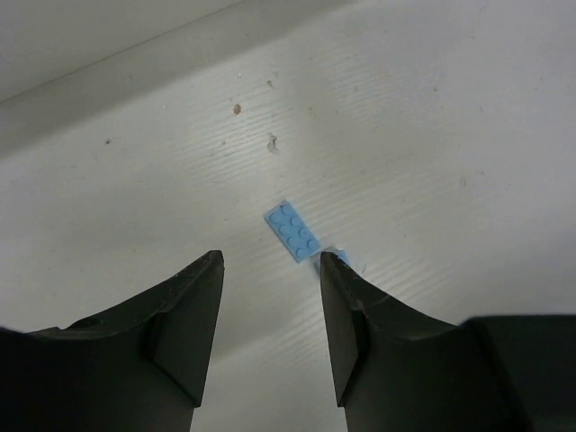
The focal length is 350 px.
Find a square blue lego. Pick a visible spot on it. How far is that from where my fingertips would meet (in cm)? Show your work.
Where the fingertips would meet: pixel (276, 259), depth ≈ 14.9 cm
Square blue lego: pixel (283, 218), depth ≈ 19.4 cm
Ahead = object depth - fingertip depth = 19.4 - 14.9 = 4.5 cm
Right of the fingertips ≈ 0.2 cm
Down from the fingertips ≈ -1.8 cm
Straight-line distance = √(ahead² + right² + down²) = √(4.5² + 0.2² + (-1.8)²) = 4.9 cm
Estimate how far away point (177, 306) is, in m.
0.087
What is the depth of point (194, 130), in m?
0.190
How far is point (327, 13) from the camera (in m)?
0.208
